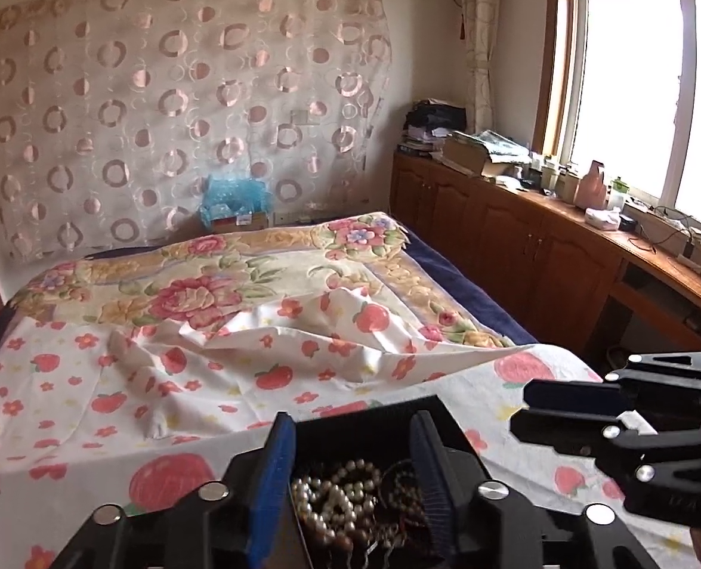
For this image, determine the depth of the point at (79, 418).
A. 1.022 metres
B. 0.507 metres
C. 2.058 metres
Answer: B
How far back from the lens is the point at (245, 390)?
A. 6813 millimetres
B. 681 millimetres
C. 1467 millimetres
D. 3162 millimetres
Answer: B
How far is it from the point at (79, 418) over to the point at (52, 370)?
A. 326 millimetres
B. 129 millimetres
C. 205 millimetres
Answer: C
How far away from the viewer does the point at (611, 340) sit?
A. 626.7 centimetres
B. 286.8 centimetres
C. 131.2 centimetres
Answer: C
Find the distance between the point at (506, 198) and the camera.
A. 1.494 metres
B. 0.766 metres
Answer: A
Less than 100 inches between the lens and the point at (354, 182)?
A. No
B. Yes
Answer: B
